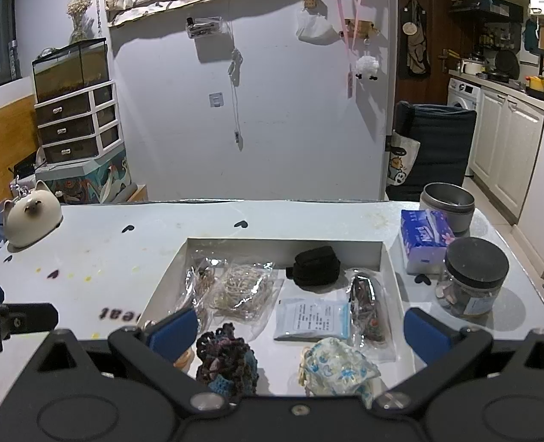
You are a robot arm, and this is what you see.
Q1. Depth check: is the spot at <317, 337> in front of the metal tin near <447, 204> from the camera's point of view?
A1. yes

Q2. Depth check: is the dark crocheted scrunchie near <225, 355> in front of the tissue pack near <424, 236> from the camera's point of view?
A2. yes

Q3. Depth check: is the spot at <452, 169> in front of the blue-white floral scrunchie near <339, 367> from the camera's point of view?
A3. no

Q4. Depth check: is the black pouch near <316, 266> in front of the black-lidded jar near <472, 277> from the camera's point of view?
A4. no

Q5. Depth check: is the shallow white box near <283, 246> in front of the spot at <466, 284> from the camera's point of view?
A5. no

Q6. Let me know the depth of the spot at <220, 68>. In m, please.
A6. Roughly 1.120 metres from the viewpoint.

